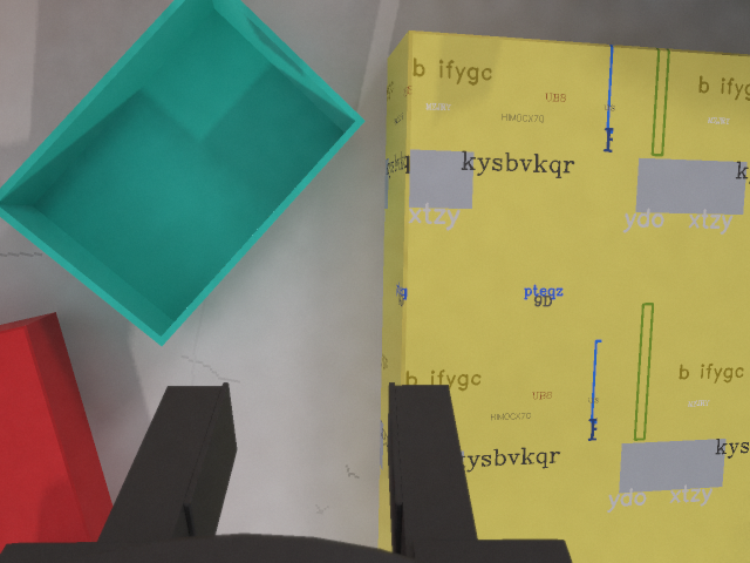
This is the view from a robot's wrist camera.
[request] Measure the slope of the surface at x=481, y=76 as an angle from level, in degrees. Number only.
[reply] 0
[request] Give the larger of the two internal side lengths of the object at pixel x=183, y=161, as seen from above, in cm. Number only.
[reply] 6.5
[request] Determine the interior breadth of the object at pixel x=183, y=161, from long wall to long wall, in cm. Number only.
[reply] 4.3
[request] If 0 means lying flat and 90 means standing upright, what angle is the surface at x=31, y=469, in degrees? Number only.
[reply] 0
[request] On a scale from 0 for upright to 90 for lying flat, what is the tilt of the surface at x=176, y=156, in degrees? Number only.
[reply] 90
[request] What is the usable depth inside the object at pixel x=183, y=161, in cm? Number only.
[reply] 2.0
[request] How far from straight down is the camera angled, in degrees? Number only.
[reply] 11
